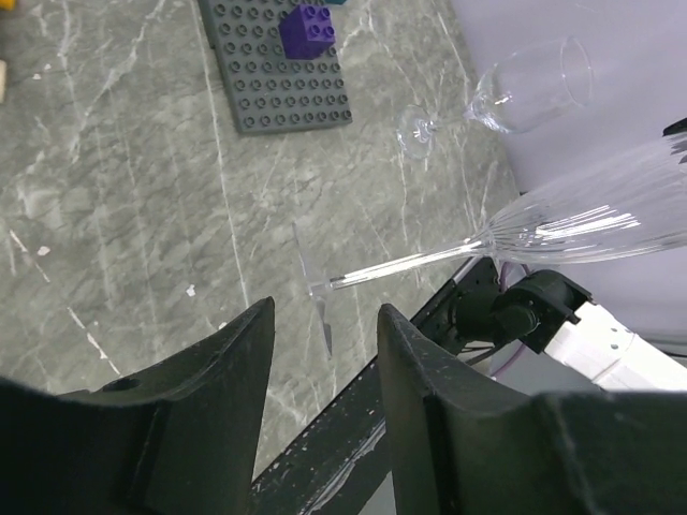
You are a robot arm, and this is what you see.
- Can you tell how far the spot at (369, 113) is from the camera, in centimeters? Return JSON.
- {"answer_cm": 48.1}
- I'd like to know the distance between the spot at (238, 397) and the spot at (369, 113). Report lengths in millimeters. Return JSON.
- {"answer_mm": 434}
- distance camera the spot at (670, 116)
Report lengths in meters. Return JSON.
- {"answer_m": 0.529}
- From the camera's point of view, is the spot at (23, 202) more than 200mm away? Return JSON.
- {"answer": true}
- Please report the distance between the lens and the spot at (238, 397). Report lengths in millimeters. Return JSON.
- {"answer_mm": 100}
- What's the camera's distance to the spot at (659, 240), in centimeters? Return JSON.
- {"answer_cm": 16.9}
